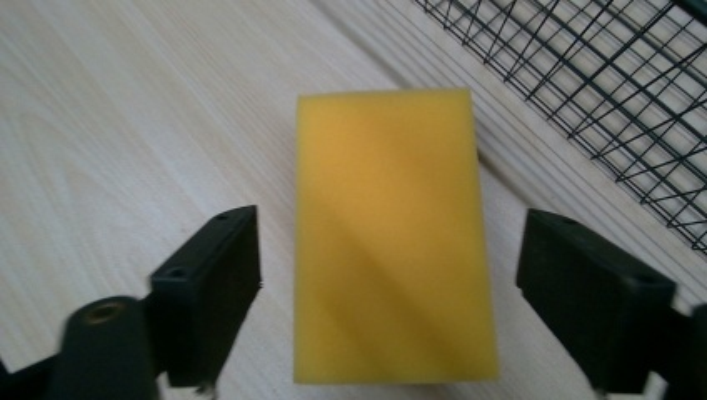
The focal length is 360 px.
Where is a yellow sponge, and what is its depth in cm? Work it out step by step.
Position in the image: (394, 319)
Opposite edges: (297, 236), (482, 236)
Size in the image = 482 − 297 = 185 px
Actual size ≈ 6.6 cm
Depth = focal length × actual size ÷ size in the image = 360 × 6.6 ÷ 185 = 12.8 cm
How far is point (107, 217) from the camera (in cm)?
17.0
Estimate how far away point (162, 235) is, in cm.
16.7
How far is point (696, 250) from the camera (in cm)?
15.2
